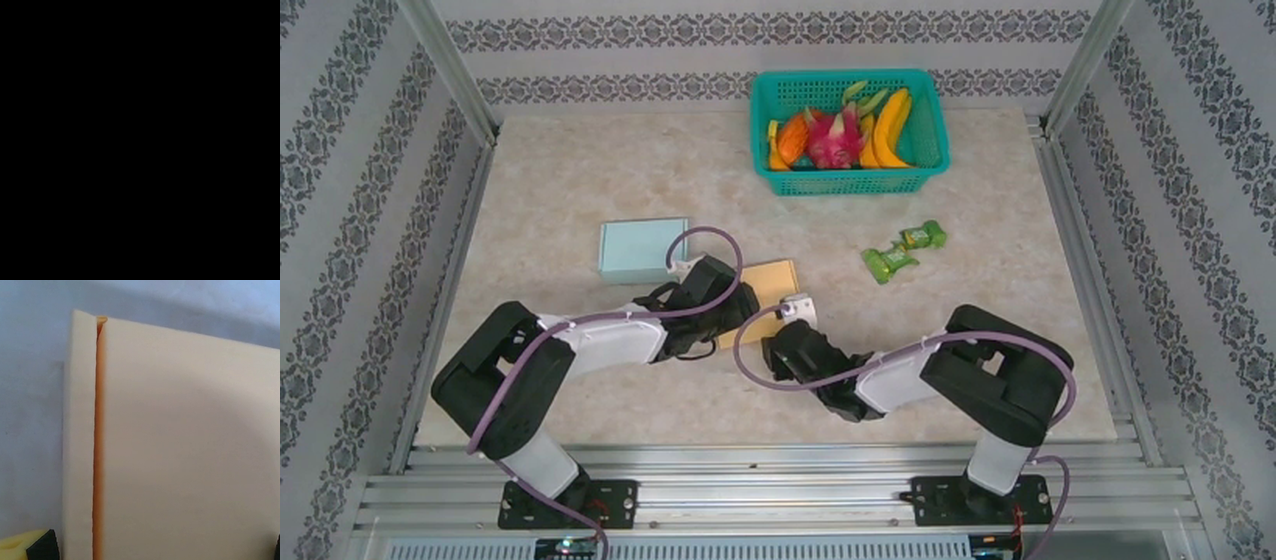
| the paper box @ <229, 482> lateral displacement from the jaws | 2.1 centimeters right |
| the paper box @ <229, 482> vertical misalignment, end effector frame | 1.5 centimeters up |
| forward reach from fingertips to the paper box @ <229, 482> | 1.3 centimeters |
